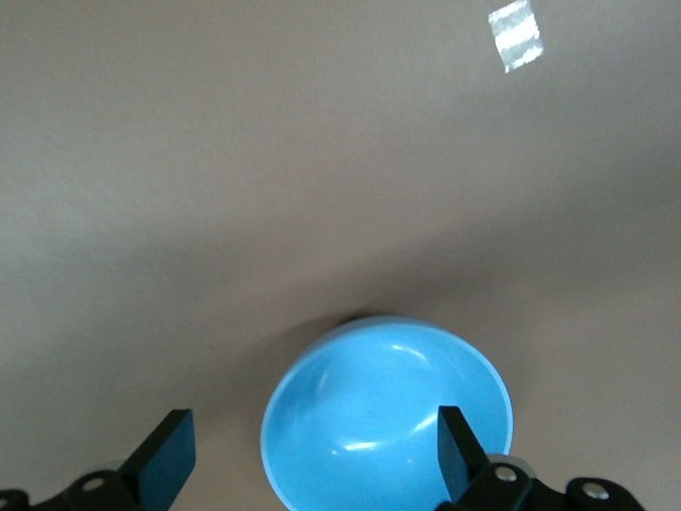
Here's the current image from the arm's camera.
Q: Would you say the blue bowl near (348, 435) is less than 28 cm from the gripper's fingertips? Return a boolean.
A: true
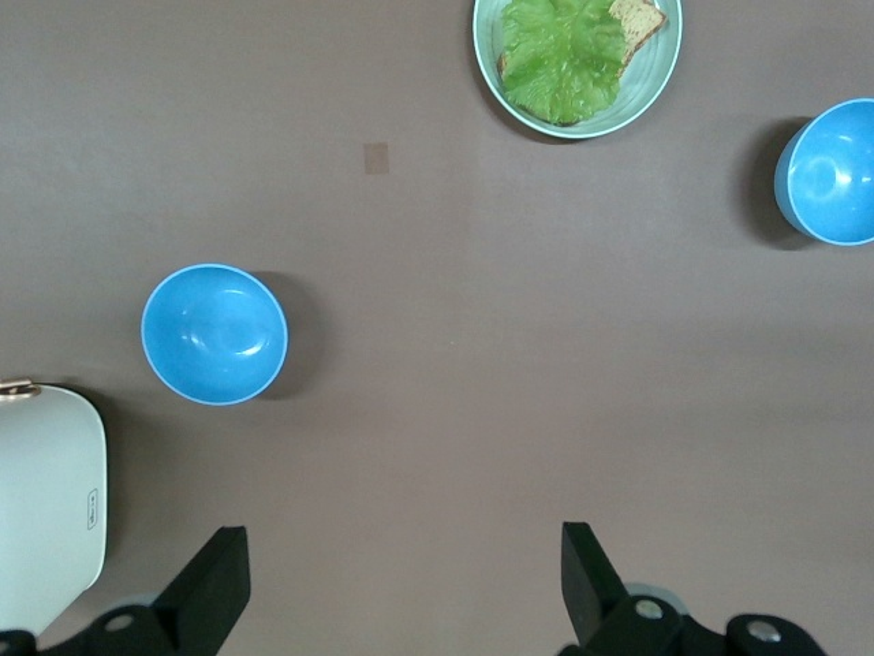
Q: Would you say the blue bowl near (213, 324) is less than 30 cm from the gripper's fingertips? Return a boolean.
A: false
